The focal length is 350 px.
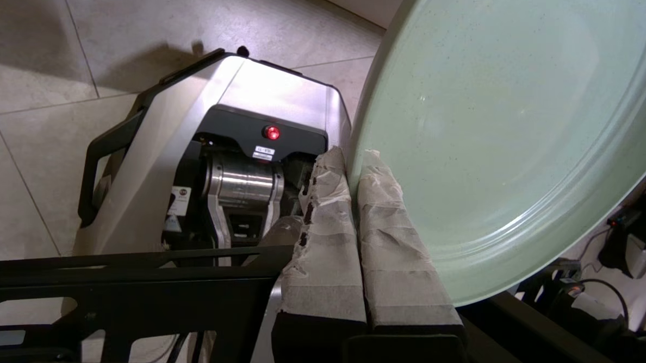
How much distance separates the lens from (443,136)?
0.162 metres

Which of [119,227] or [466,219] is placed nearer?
[466,219]

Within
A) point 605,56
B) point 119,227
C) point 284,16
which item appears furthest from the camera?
point 284,16

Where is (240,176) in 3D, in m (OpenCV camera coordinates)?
(-0.166, -0.010, 0.712)

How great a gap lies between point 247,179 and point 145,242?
22.1 centimetres

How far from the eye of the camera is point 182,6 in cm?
73.2

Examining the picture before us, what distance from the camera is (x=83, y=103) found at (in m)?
0.698

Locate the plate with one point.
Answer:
[515,135]

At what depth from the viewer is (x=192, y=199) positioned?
67.1cm

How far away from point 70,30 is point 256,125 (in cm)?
39.5

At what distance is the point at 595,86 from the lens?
0.181 m

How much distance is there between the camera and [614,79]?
179 millimetres

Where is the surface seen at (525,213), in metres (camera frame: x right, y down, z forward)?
(0.118, 0.018, 0.206)

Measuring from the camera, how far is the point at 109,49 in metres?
0.693

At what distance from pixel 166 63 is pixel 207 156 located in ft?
0.809

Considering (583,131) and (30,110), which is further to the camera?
(30,110)

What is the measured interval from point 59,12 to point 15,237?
450 mm

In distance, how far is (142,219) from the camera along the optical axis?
0.600 m
